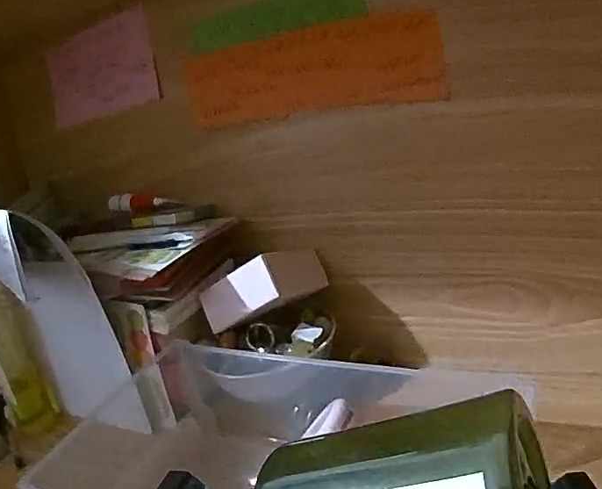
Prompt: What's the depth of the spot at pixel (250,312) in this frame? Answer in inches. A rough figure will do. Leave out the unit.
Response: 15

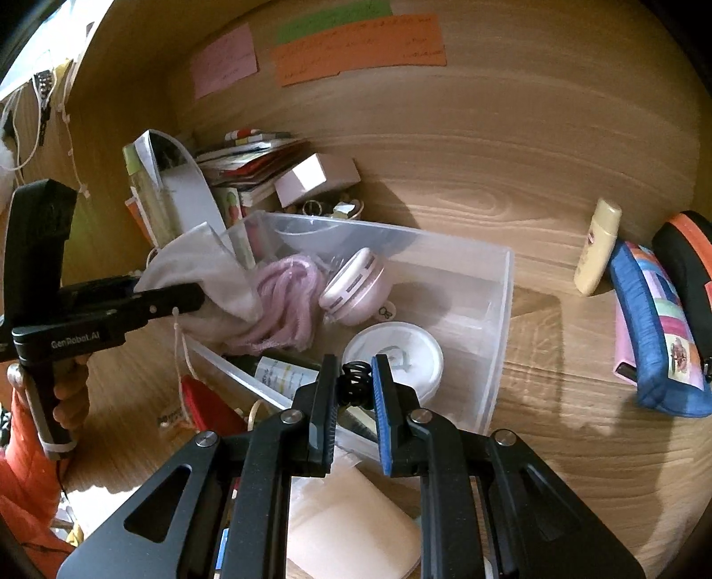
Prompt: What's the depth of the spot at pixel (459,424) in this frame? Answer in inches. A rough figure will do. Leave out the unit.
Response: 6

